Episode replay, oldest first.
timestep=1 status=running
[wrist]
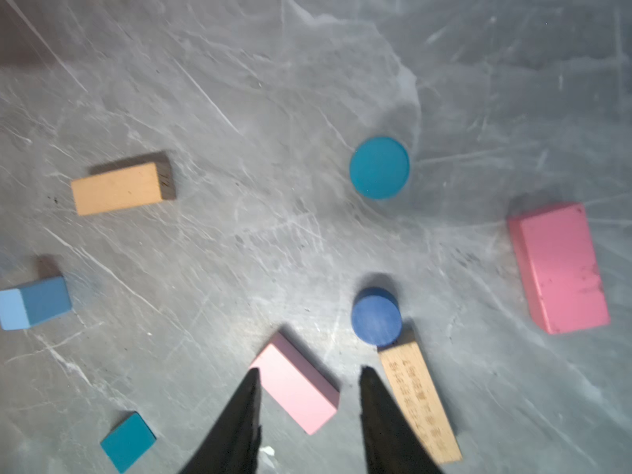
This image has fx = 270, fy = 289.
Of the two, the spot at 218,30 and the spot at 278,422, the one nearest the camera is the spot at 218,30.
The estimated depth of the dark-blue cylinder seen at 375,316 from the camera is 162 mm.
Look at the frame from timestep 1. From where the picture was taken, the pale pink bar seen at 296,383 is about 180 mm away.
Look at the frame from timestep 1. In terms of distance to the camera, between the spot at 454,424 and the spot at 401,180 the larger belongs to the spot at 454,424.
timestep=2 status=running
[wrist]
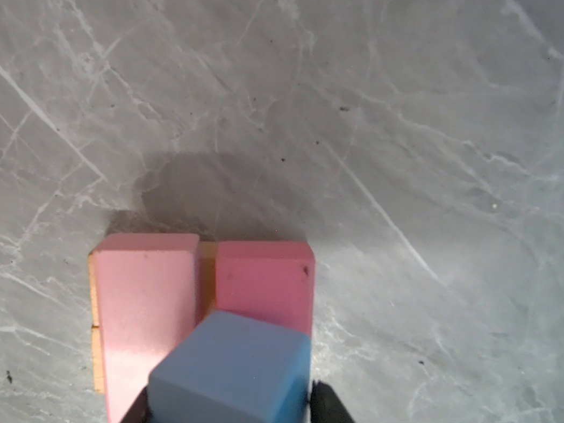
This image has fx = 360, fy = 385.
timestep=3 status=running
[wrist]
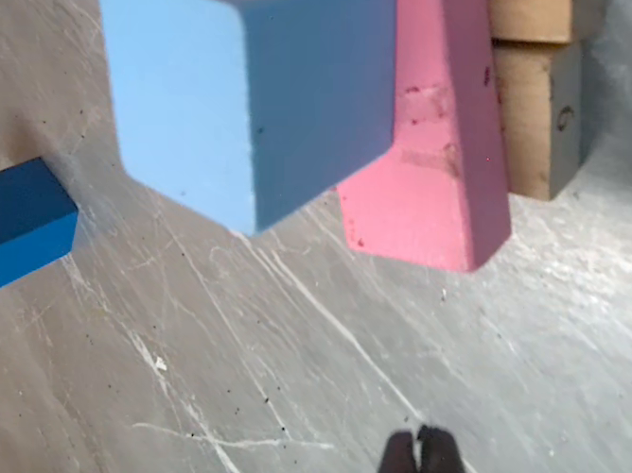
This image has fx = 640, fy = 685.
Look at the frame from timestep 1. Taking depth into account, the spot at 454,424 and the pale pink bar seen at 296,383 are 107 mm apart.
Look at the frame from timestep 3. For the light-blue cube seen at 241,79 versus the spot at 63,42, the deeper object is the spot at 63,42.
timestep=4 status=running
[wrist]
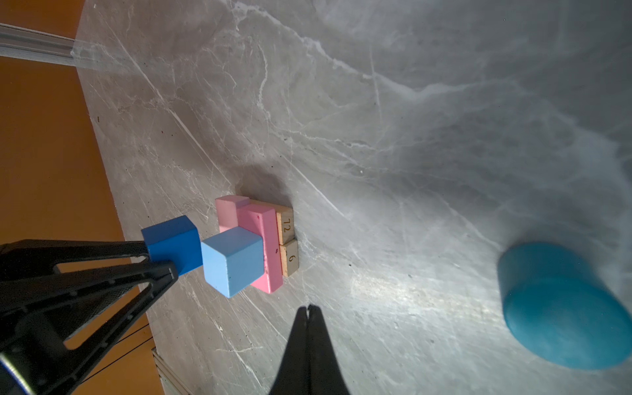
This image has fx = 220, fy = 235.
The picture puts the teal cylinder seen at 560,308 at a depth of 72 mm.
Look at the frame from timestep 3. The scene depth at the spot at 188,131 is 87 mm.
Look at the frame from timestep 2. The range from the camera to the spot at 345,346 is 146 mm.
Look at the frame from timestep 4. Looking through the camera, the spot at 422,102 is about 109 mm away.
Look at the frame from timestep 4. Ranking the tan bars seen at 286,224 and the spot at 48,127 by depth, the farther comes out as the spot at 48,127.
